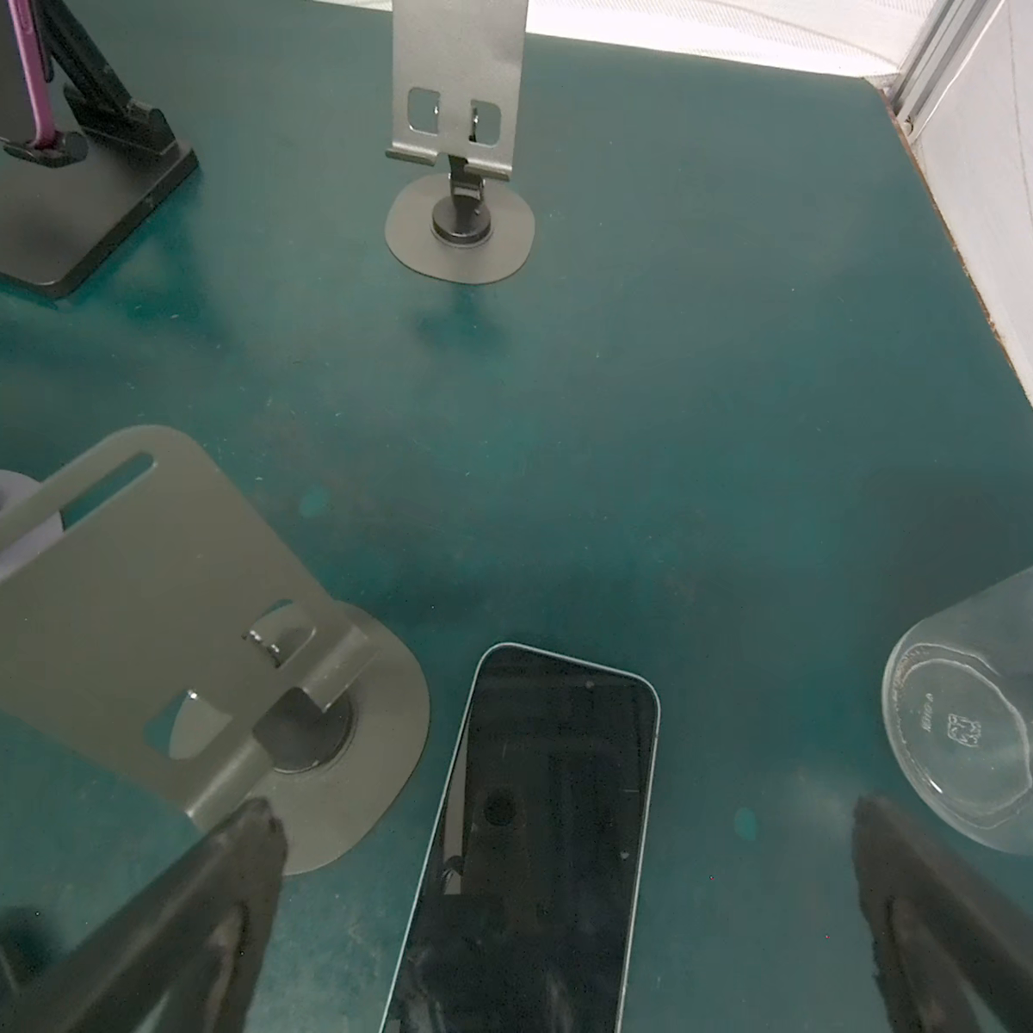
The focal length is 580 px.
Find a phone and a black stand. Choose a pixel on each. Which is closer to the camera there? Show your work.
Phone: pixel (515, 955), depth: about 18.6 cm
Black stand: pixel (38, 227), depth: about 28.7 cm
Depths: 18.6 < 28.7
Closer to the camera: phone
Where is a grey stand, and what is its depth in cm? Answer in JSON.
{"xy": [170, 608], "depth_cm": 13.5}
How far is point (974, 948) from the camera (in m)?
0.062
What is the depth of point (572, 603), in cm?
24.6
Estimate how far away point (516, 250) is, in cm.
33.6
